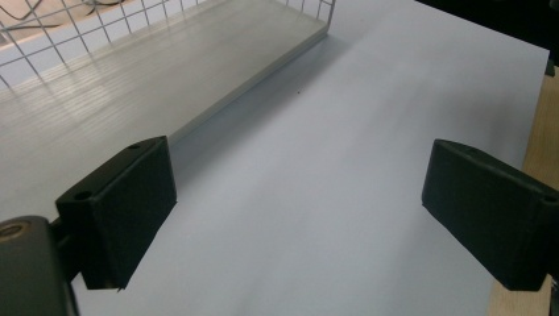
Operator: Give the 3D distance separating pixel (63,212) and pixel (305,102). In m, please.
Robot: 0.260 m
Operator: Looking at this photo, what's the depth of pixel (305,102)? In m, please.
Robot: 0.300 m
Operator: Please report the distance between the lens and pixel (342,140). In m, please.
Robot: 0.272 m
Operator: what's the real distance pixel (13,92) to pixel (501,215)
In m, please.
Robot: 0.351 m
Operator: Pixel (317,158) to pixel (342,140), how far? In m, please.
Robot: 0.035 m
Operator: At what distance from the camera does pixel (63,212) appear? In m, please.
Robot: 0.061 m
